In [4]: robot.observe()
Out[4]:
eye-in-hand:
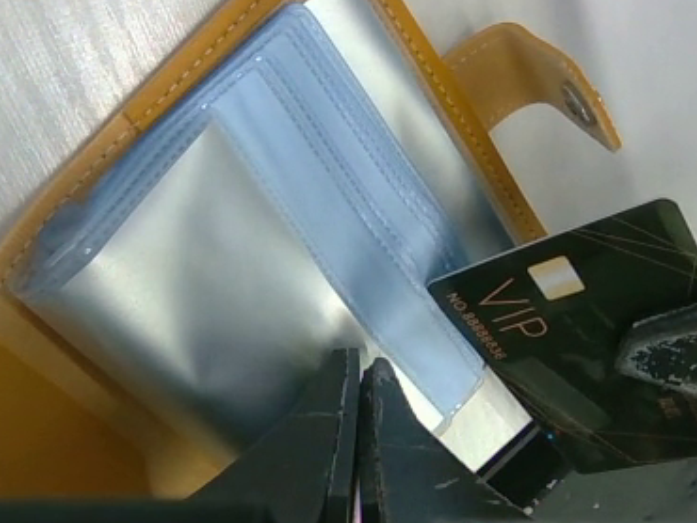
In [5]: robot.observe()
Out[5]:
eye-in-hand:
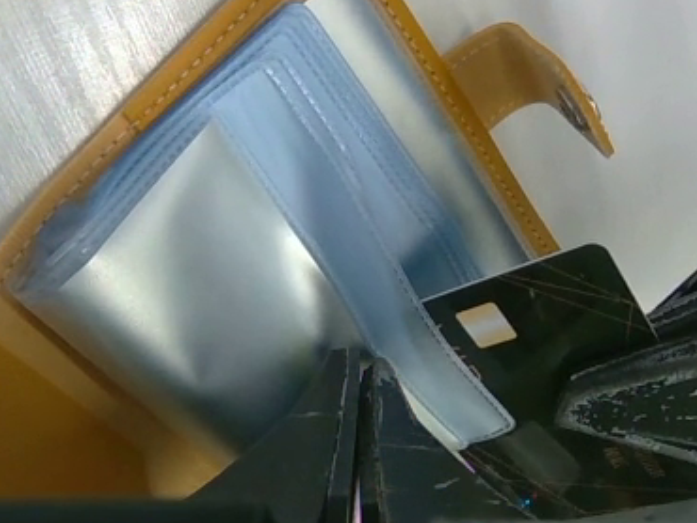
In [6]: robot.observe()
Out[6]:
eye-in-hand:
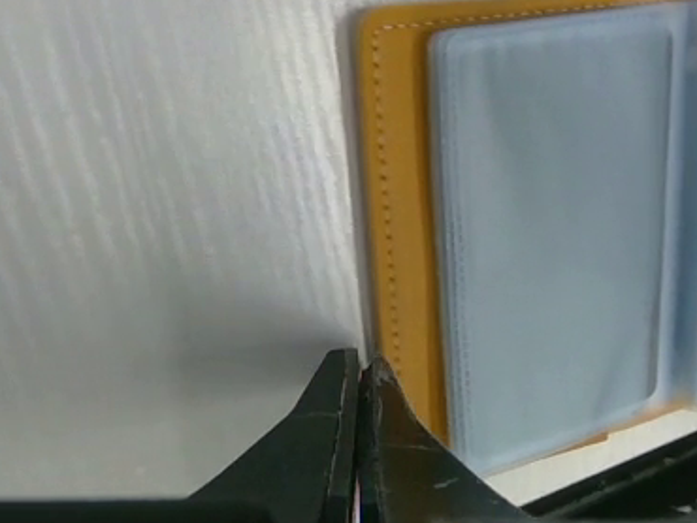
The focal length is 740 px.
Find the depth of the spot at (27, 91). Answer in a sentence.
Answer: The distance between the lens and the spot at (27, 91) is 0.117 m.
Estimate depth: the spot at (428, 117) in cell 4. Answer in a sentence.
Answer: The distance between the lens and the spot at (428, 117) in cell 4 is 0.155 m.
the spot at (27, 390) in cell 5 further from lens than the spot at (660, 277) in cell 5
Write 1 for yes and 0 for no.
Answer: 0
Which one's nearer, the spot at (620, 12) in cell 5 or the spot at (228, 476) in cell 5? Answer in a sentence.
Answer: The nearer to the camera, of the spot at (620, 12) in cell 5 and the spot at (228, 476) in cell 5, is the spot at (228, 476) in cell 5.
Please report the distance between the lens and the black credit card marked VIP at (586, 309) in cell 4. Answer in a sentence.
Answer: The camera's distance to the black credit card marked VIP at (586, 309) in cell 4 comes out to 0.156 m.
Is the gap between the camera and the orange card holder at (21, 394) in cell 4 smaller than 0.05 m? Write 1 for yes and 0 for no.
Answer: 0
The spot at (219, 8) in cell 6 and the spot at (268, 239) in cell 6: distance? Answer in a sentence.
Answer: The straight-line distance between the spot at (219, 8) in cell 6 and the spot at (268, 239) in cell 6 is 0.041 m.
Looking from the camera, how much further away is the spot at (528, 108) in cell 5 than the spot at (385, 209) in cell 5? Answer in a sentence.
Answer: The distance from the camera to the spot at (528, 108) in cell 5 minus the distance to the spot at (385, 209) in cell 5 comes out to 0.034 m.
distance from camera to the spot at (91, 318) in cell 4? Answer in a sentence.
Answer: Judging by eye, the spot at (91, 318) in cell 4 is 0.111 m from the camera.
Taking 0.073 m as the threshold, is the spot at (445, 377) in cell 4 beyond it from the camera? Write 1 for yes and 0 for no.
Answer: 1
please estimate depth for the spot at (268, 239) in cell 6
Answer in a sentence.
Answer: Measured from the camera, the spot at (268, 239) in cell 6 is 0.138 m away.
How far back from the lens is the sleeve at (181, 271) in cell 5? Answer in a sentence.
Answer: The scene depth at the sleeve at (181, 271) in cell 5 is 0.119 m.
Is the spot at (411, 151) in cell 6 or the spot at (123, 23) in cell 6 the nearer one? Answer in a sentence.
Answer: From the camera's viewpoint, the closer of the spot at (411, 151) in cell 6 and the spot at (123, 23) in cell 6 is the spot at (123, 23) in cell 6.
